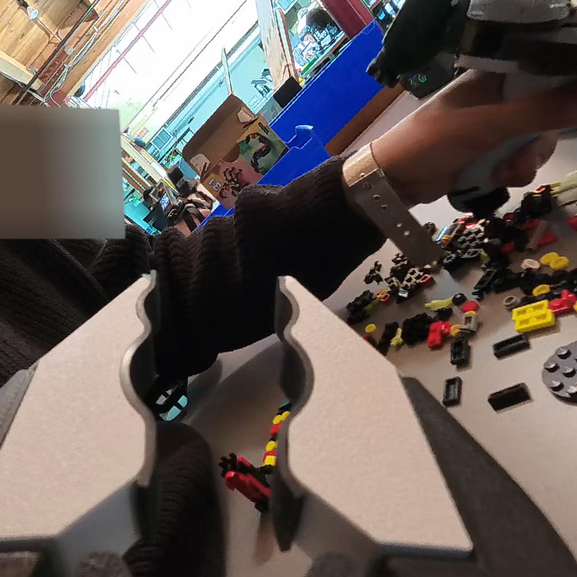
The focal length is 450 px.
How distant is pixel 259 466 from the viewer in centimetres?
31.6

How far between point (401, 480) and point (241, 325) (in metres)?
0.29

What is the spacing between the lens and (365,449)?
7.7 centimetres

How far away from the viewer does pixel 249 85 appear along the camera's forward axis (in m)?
5.08

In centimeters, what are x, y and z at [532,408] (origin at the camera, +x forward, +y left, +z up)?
(21.1, -10.2, -5.3)

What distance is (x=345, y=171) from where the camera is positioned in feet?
1.05

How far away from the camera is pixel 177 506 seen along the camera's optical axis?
0.28m

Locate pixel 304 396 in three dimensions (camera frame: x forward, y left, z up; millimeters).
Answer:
(91, -2, -22)

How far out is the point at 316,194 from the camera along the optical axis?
326mm

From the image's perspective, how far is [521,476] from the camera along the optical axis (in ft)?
0.62

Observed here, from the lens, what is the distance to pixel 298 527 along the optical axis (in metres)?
0.07

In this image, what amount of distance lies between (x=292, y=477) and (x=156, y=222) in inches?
173.79

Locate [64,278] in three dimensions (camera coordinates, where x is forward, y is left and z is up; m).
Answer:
(0.323, 0.171, 0.008)

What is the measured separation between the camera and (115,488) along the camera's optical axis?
0.209 ft
